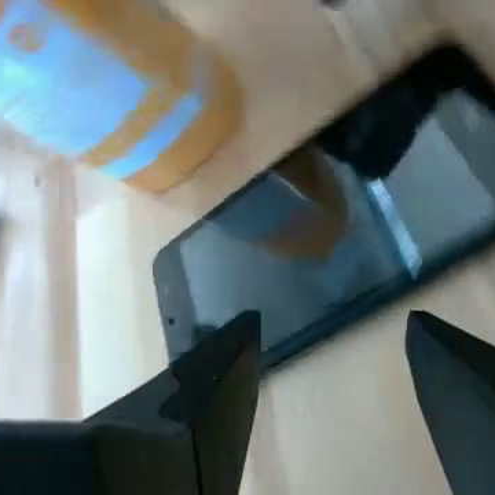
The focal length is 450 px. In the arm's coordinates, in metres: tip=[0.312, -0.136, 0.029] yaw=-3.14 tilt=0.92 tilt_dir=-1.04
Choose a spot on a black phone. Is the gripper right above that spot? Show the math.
Black phone: at (429, 172)
Spot straight below the gripper: (391, 352)
Gap right in the picture: about 0.021 m
Gap up in the picture: about 0.055 m
Picture right, in the arm's axes = (cos(yaw), sin(yaw)) = (cos(-3.14), sin(-3.14)) = (-1.000, -0.002)
Picture up, in the arm's axes = (-sin(yaw), cos(yaw)) = (0.002, -1.000)
Move = gap right * picture right + gap up * picture up = 0.021 * (-1.000, -0.002) + 0.055 * (0.002, -1.000) = (-0.021, -0.055) m
New position = tip + move = (0.312, -0.136) + (-0.021, -0.055) = (0.291, -0.191) m
Length of the move = sqrt((-0.021)^2 + (-0.055)^2) = 0.059 m
Lined up (within 0.02 m)? 0.059 >= 0.02, so no
